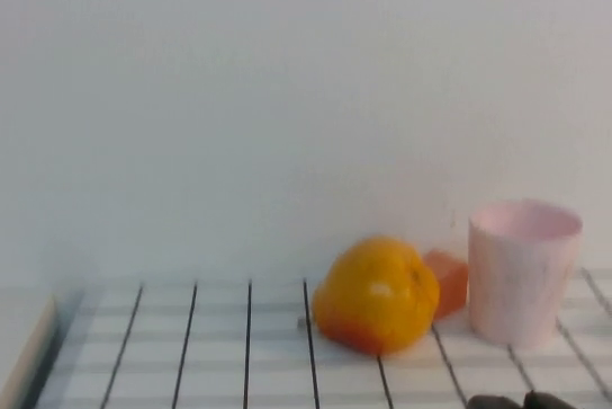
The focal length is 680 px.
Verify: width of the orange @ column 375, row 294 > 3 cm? yes
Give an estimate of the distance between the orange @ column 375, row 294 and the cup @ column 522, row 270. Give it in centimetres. Somewhere around 10.5 cm.
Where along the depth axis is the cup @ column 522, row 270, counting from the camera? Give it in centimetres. It's 48.2 cm away.
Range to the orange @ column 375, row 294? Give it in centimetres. Approximately 47.5 cm.
